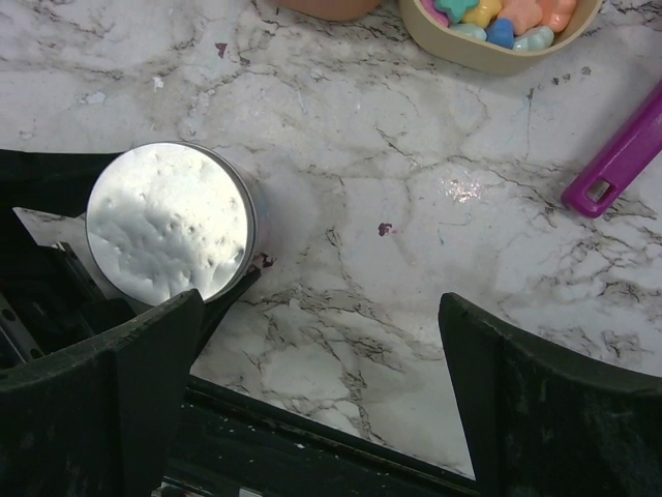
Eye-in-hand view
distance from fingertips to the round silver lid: 3.8 in
